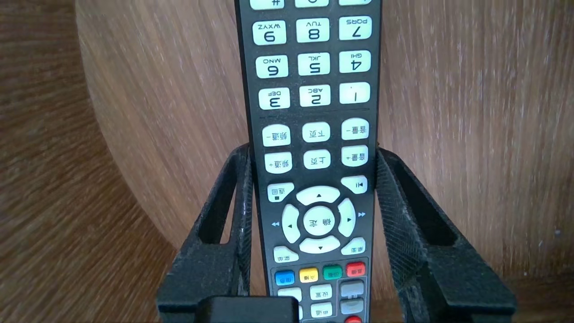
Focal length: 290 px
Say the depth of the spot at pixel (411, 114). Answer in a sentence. Judging by eye, the spot at pixel (411, 114) is 16.0 cm from the camera.
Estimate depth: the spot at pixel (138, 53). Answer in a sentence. Relative to the camera, the spot at pixel (138, 53) sits at a depth of 15.2 cm.
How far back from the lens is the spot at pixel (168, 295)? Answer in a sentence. The distance between the lens and the spot at pixel (168, 295) is 6.5 cm.
